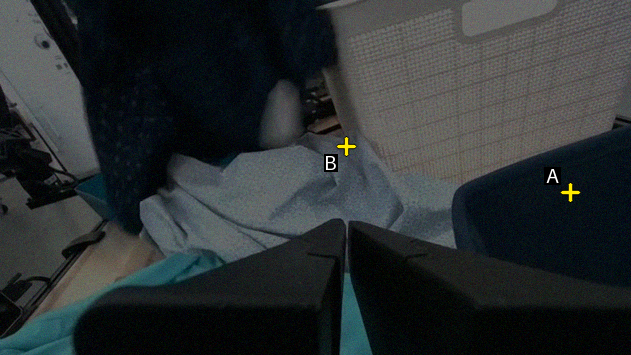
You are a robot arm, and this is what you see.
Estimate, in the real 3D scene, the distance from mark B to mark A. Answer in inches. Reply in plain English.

It comes to 7.9 in.

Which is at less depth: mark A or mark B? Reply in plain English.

Mark A is nearer the lens.

